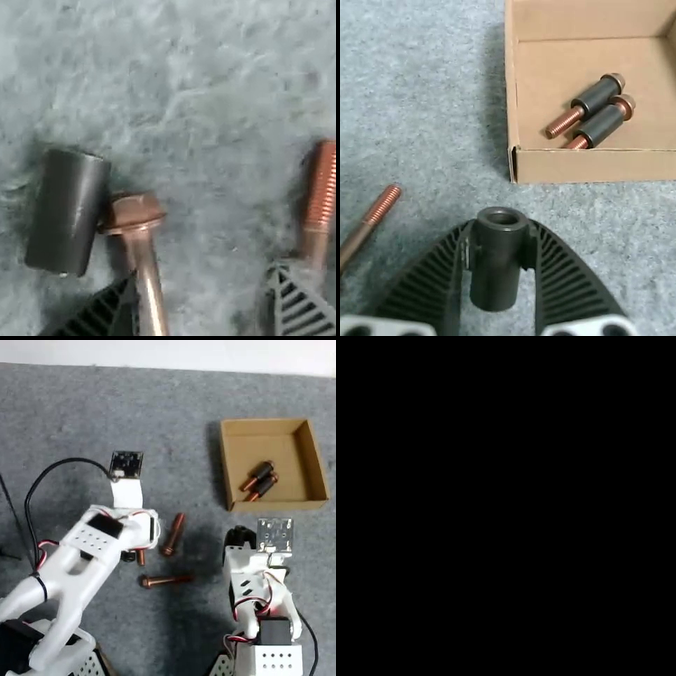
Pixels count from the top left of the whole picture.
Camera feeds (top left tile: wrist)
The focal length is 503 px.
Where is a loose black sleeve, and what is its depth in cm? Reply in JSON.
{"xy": [66, 211], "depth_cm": 13.6}
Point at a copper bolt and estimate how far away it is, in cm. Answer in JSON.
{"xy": [148, 318], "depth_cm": 14.5}
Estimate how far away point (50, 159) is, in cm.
14.0
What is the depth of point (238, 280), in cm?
15.5
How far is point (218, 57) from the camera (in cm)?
15.4
